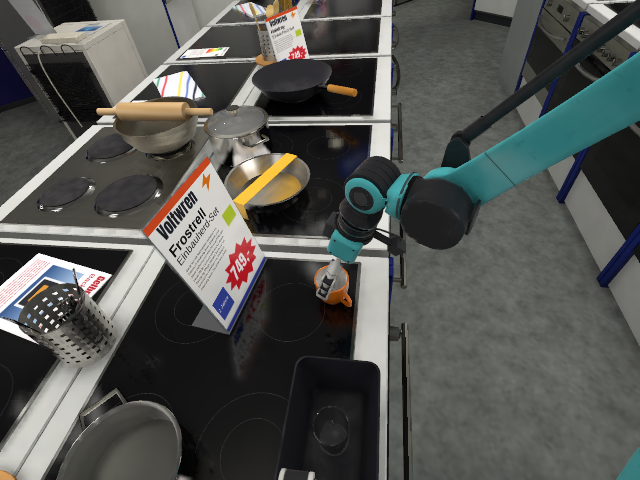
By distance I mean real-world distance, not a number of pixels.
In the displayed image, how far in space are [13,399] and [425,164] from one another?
252.5cm

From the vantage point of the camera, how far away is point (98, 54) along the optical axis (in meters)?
2.633

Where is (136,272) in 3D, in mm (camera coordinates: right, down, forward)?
(-459, 81, 881)

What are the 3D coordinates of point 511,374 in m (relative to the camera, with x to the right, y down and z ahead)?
(0.828, 0.581, 1.523)

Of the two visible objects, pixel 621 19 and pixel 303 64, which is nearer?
pixel 621 19

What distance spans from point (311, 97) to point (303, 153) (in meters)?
0.417

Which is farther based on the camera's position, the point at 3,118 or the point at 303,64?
the point at 3,118

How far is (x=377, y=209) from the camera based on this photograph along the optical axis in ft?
1.596

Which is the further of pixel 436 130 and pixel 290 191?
pixel 436 130

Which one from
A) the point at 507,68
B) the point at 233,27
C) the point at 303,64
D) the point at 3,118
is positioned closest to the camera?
the point at 303,64

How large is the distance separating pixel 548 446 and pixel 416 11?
5729 mm

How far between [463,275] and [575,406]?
28.56 inches

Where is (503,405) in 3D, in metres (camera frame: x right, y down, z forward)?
(0.751, 0.677, 1.441)

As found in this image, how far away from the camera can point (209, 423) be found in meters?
0.616

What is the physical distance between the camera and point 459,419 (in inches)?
55.86

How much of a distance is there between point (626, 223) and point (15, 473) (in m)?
2.225

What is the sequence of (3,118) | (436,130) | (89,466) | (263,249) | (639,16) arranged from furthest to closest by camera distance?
(3,118) > (436,130) > (263,249) > (89,466) > (639,16)

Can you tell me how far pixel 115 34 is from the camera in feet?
9.152

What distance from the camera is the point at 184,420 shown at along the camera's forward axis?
0.623 meters

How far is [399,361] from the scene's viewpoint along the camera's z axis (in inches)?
63.14

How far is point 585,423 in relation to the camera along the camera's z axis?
1372 millimetres

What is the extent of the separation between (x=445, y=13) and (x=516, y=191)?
4.019 m

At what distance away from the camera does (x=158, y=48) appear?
3.693 m
